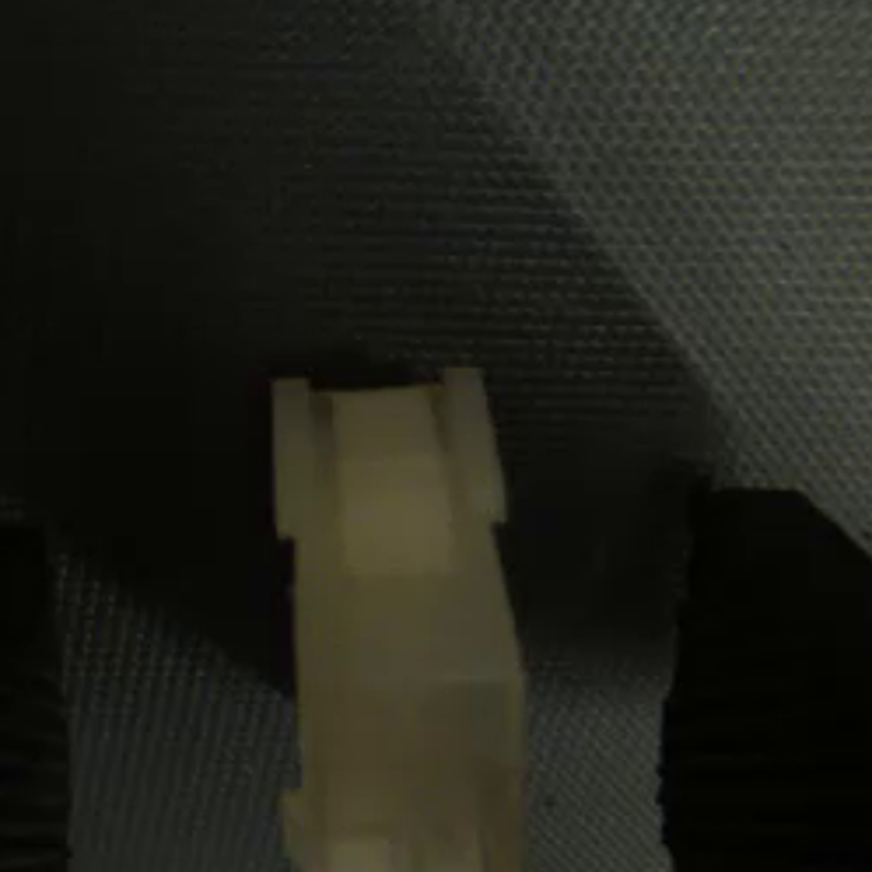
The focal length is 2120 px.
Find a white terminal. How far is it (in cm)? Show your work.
Position in the image: (404, 814)
Opposite edges: (299, 700), (519, 694)
Size in the image = √((519 − 299)² + (700 − 694)²) = 220 px
Real size ≈ 1.2 cm
Distance = focal length × real size ÷ size in the image = 2120 × 1.2 ÷ 220 = 11.6 cm
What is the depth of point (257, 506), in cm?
14.1
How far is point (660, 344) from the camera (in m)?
0.14
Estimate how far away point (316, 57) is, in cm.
12.6
